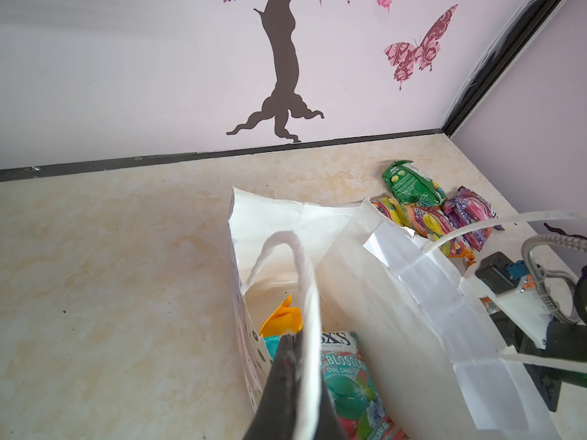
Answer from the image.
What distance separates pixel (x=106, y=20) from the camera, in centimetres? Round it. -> 34
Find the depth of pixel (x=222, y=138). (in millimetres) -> 561
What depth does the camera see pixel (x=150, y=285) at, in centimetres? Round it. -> 38
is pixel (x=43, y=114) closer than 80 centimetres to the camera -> Yes
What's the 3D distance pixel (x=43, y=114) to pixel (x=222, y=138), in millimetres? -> 302
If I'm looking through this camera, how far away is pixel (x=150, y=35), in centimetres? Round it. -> 38
